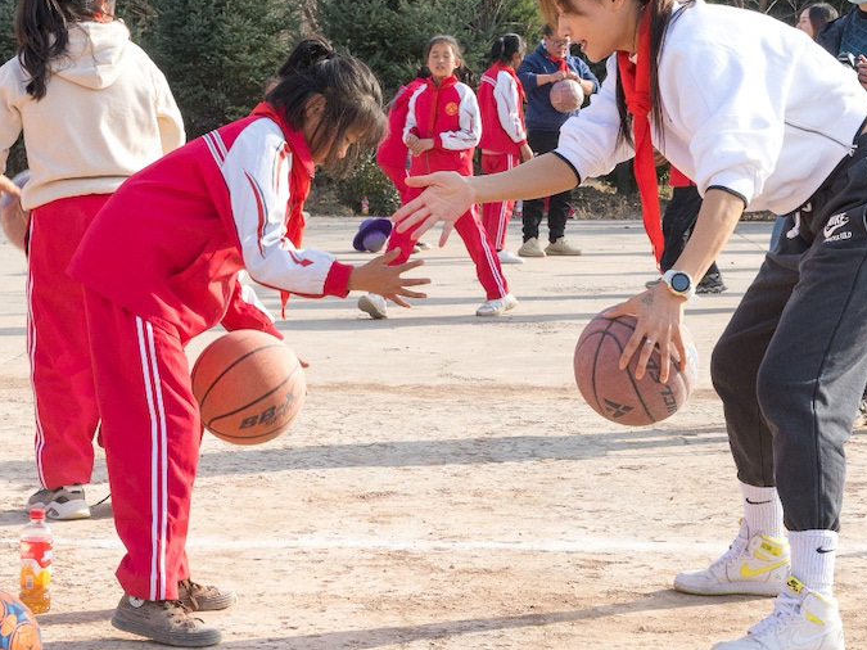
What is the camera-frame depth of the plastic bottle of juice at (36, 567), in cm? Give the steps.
Edge pixels: (36, 507), (36, 614)
True span parallel to the image plane ≈ 32.8 cm
Span in the image = 614 − 507 = 107 px
Focal length ≈ 1390 px
Distance = focal length × true span / span in the image = 1390 × 32.8 / 107 = 426.1 cm
